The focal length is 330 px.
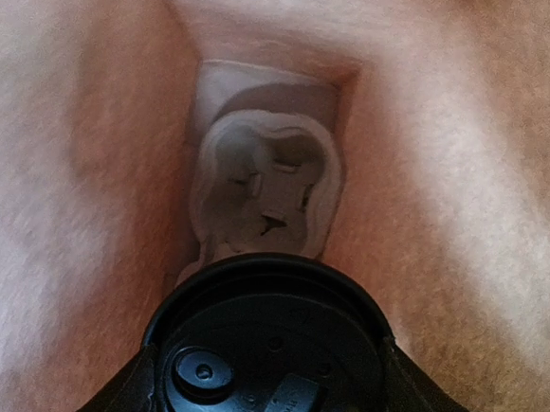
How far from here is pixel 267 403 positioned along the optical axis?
0.076 m

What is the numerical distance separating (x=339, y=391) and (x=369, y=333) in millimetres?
18

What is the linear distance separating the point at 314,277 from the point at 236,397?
0.132ft

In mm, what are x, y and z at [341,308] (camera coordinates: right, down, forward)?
(18, 28, 86)

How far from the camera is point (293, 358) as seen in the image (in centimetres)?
8.0

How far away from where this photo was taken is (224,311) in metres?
0.084

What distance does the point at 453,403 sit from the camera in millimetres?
57

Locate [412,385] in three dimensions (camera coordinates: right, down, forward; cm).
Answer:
(3.3, 4.3, 6.6)

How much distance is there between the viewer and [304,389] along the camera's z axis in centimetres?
7.7

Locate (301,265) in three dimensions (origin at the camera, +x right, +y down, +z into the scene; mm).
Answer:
(7, 17, 92)

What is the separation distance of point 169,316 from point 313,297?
42 mm

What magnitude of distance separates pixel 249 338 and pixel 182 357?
0.019 m

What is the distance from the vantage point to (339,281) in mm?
92

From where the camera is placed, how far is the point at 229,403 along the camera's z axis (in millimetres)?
76

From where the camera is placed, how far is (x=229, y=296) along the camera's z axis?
0.282ft

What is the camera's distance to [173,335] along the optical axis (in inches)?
3.24
